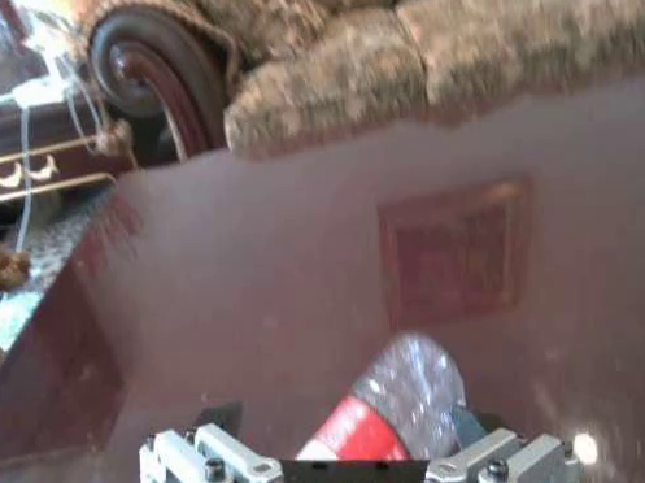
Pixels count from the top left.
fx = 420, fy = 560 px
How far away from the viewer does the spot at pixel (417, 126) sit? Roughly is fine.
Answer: Looks like 70 cm.
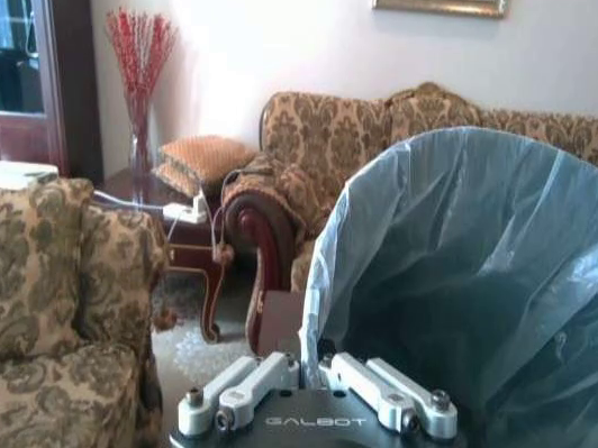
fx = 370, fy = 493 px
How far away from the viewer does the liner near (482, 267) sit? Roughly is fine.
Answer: Looks like 24 cm.
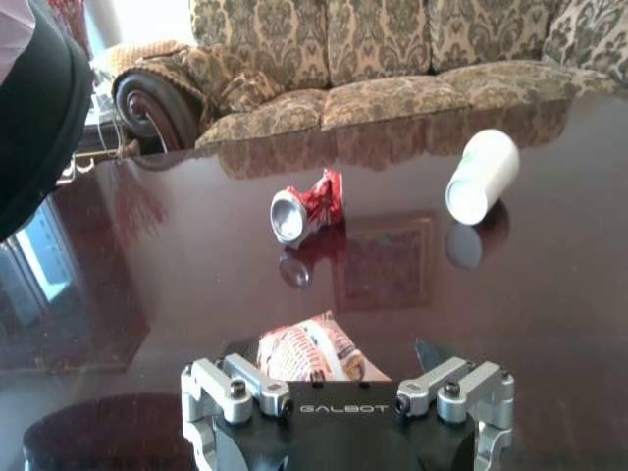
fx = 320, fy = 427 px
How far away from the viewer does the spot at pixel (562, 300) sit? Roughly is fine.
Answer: Looks like 35 cm.
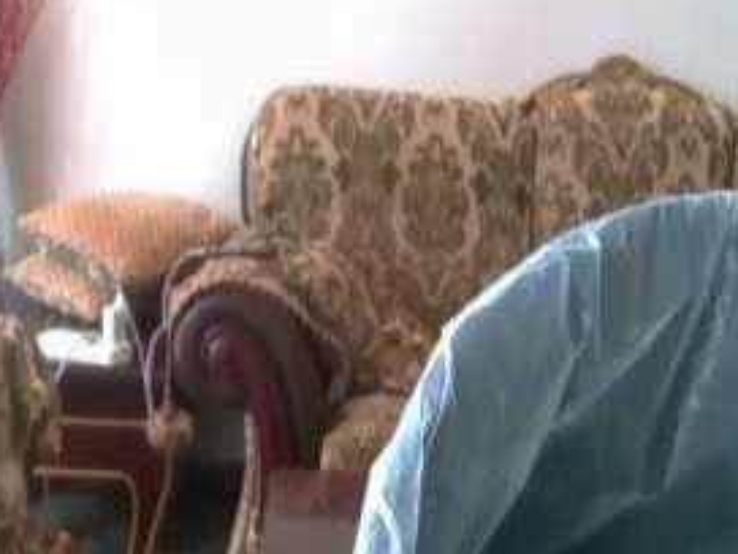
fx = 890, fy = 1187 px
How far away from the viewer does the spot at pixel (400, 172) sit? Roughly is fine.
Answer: Looks like 248 cm.
